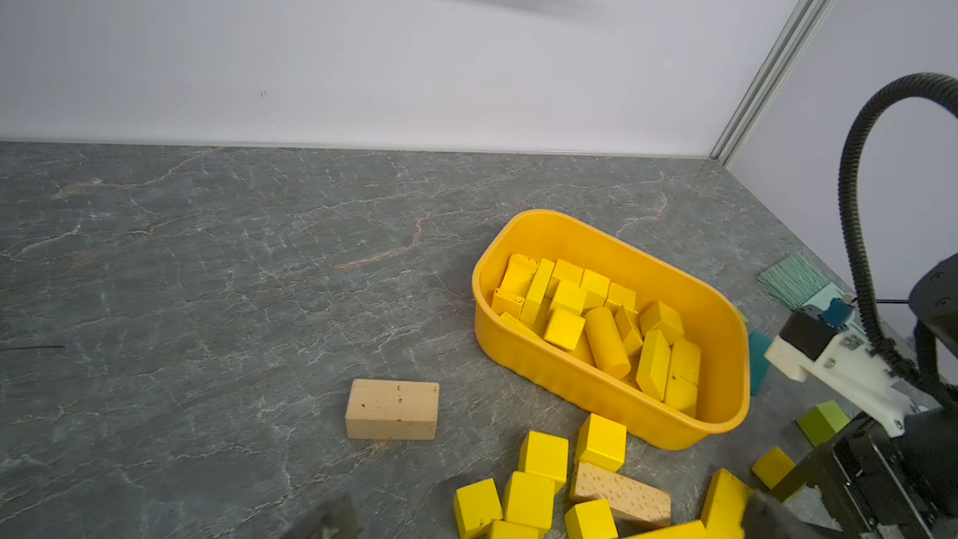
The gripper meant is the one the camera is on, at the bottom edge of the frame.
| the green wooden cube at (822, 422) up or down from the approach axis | down |
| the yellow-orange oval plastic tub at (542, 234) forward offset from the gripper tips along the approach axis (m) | 0.339 |
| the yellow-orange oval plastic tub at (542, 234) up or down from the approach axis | down |
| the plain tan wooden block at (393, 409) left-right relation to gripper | left |
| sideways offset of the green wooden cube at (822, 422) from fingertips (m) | 0.274 right |
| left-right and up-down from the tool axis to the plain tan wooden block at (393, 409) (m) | 0.099 left and 0.101 down |
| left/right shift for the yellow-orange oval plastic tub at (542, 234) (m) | 0.006 right |
